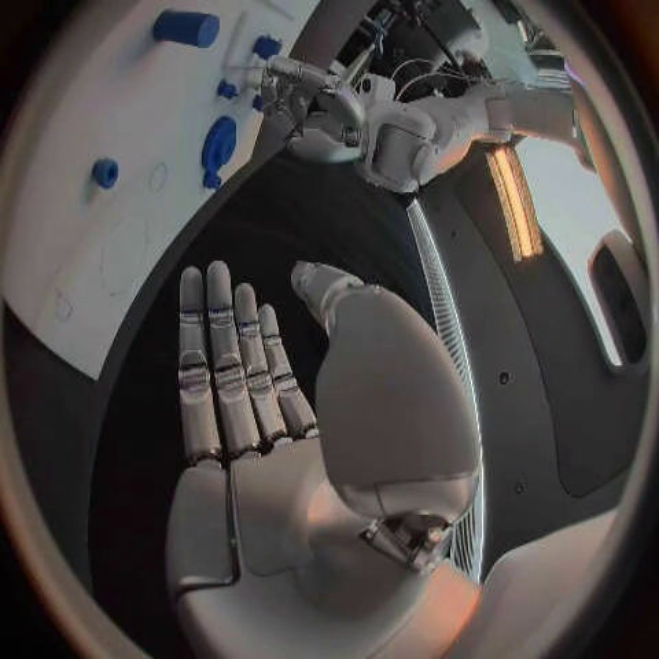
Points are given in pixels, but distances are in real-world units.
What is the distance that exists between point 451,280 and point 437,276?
0.539ft

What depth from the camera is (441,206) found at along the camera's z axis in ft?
6.094

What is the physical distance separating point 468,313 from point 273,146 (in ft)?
5.571

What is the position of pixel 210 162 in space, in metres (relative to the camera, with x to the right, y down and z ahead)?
(-0.143, -0.169, 0.170)

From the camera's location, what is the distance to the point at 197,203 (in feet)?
0.687

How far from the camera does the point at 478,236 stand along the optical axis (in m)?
1.336

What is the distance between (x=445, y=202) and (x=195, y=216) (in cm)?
256.9

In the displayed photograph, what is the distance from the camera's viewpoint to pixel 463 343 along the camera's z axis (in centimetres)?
129.6

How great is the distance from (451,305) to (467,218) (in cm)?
82.1

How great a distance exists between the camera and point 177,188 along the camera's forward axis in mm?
148

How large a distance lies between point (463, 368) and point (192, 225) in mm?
1719

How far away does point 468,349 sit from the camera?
49.37 inches

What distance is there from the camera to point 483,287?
1.237 metres

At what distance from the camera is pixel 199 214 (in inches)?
10.08

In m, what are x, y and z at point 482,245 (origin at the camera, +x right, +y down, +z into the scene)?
(1.481, -0.640, 1.290)

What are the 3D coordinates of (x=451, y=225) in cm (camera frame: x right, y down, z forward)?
(143.1, -94.7, 168.1)

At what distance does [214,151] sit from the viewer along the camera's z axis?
0.165 metres
